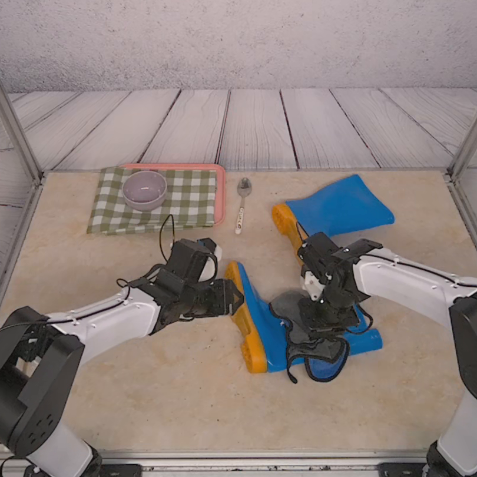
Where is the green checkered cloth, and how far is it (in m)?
(190, 201), 1.163 m
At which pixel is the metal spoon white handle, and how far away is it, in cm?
(244, 186), 118.1 cm
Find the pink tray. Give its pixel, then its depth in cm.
(219, 169), 122.9 cm
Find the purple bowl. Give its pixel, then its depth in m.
(145, 190), 1.139 m
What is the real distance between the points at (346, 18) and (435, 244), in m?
0.569
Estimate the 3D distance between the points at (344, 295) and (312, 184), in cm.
51.2
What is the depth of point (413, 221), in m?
1.118
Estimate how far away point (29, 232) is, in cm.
111.3
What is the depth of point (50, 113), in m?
1.131
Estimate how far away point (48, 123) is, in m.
1.152
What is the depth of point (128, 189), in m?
1.129
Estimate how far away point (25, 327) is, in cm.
47.5
